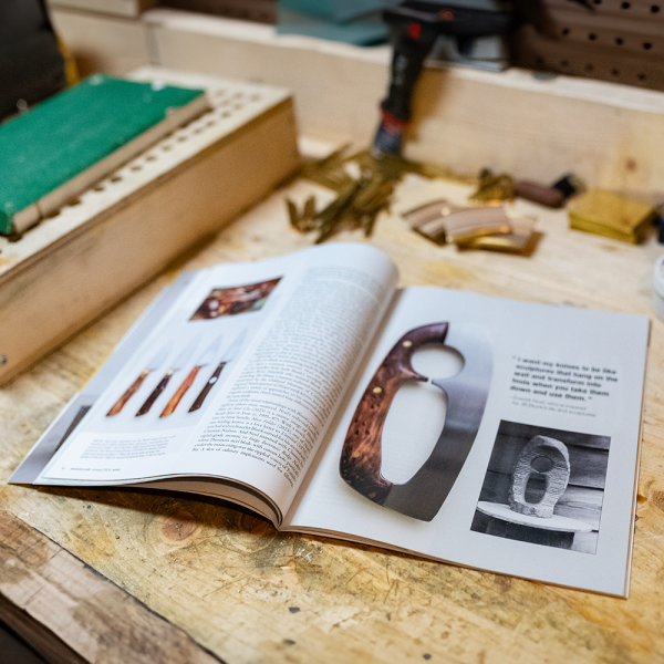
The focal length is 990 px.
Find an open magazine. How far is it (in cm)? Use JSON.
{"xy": [374, 416], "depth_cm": 69.4}
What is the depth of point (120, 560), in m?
0.634
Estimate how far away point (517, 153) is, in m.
0.930
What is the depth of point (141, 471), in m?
0.655
